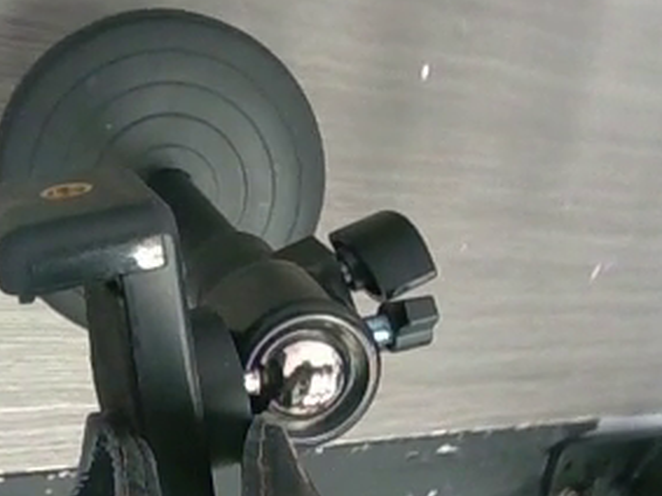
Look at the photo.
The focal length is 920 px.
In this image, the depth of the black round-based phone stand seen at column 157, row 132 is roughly 28.6 cm.
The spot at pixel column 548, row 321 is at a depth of 54.6 cm.
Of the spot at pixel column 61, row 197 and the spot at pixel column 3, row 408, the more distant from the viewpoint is the spot at pixel column 3, row 408.
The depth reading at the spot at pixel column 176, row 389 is 12.9 cm.
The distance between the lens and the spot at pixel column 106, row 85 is 27.8 cm.
